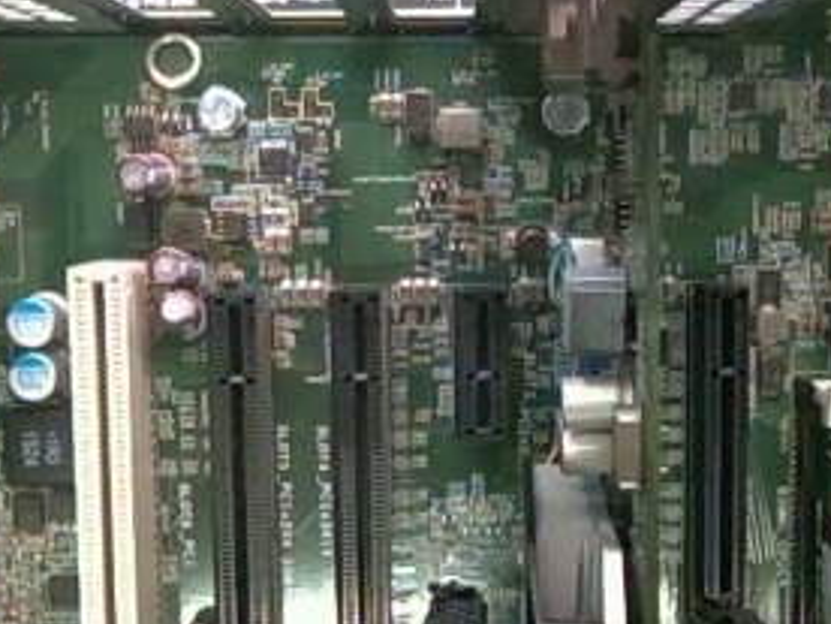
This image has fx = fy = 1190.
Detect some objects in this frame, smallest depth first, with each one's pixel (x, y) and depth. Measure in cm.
blue silver capacitor: [37, 321]; 19.5 cm
blue silver capacitor: [37, 375]; 19.5 cm
black PCIe slot: [718, 315]; 20.1 cm
black PCIe slot: [480, 315]; 20.4 cm

